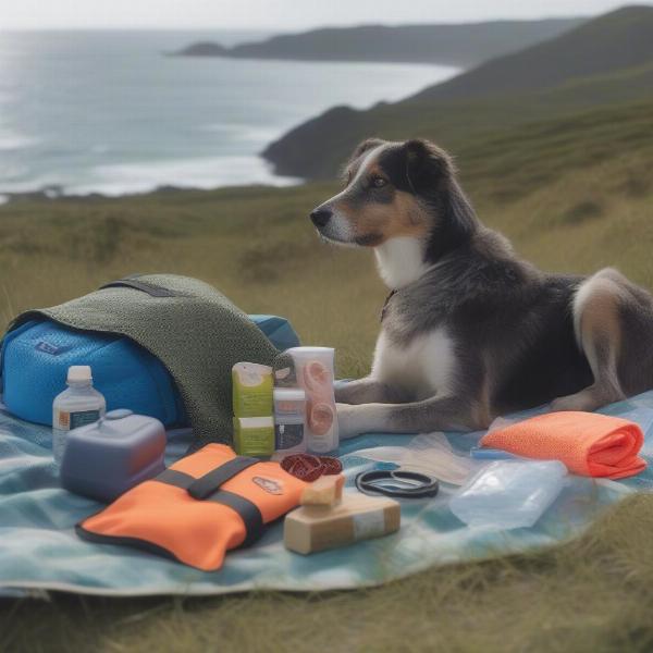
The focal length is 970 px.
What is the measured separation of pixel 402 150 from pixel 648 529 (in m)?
2.05

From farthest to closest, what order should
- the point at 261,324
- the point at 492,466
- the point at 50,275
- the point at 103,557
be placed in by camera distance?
the point at 50,275 → the point at 261,324 → the point at 492,466 → the point at 103,557

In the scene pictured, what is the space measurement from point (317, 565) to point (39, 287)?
229 inches

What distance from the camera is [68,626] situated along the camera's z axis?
8.93 ft

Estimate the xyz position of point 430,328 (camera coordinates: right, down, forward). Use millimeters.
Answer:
(483, 8, 4488)

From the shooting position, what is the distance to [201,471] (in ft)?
11.5

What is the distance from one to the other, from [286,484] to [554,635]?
3.89 ft

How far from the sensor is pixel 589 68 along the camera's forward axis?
65.7 ft

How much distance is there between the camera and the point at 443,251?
4.55 metres

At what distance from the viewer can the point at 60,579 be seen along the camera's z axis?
2814 millimetres

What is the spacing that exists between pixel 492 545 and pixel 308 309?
4.94m

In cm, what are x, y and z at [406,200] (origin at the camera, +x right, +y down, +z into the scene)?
(37, -58, 443)

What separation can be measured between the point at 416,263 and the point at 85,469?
6.23 ft

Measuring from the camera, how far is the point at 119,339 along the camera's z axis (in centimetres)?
434

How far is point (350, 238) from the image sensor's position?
4457mm

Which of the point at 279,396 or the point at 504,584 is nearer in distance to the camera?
the point at 504,584

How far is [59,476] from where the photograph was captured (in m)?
3.69

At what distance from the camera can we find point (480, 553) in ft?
9.98

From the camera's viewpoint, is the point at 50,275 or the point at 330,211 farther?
the point at 50,275

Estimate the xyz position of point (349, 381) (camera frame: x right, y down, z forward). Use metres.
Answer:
(0.12, 0.29, 5.09)

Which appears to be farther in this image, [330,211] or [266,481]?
[330,211]

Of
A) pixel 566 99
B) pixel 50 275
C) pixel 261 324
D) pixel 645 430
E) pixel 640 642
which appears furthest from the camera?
pixel 566 99

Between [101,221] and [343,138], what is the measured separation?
282 inches
